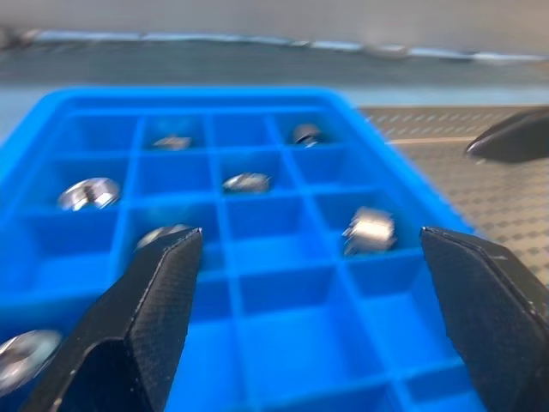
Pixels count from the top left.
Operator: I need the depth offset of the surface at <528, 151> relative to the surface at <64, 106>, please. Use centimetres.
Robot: -5.1 cm
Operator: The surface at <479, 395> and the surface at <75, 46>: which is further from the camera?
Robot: the surface at <75, 46>
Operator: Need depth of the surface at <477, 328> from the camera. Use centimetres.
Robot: 7.3 cm
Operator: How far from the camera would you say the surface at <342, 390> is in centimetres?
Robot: 11.9 cm
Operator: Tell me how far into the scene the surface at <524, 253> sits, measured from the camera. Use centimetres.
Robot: 24.6 cm
